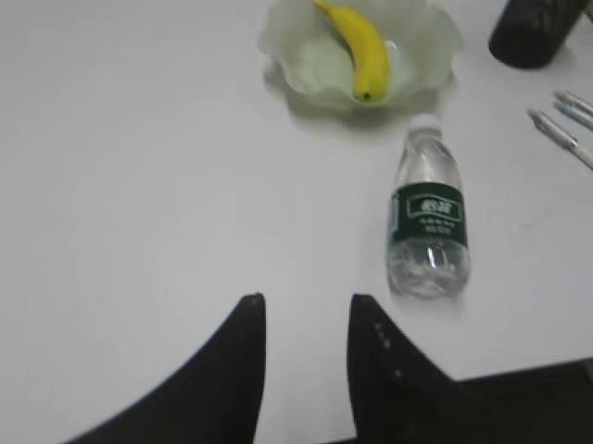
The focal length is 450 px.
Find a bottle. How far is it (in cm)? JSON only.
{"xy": [427, 249], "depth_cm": 33.2}
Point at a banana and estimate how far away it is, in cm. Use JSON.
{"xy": [359, 32], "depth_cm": 50.6}
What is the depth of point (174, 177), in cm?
42.6
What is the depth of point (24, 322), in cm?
34.4
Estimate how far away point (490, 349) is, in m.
0.346
